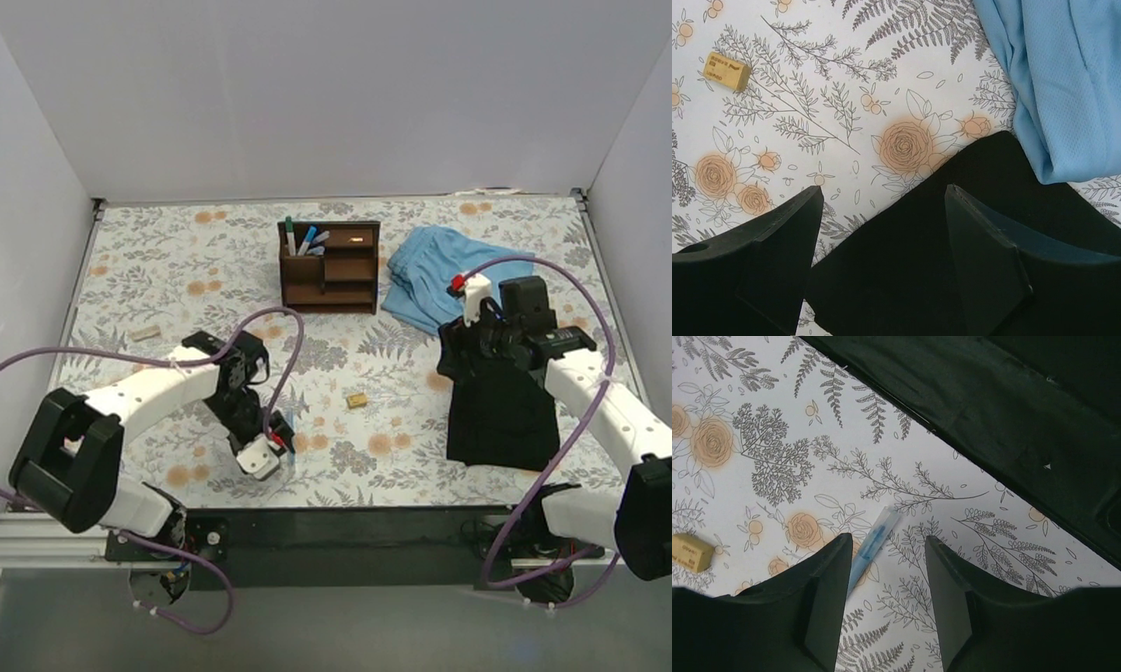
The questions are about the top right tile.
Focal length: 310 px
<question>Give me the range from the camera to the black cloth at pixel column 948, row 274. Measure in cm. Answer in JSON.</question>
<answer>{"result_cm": 22.9}</answer>
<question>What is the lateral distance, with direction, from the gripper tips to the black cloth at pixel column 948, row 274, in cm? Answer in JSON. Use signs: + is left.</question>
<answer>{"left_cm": -4.8}</answer>
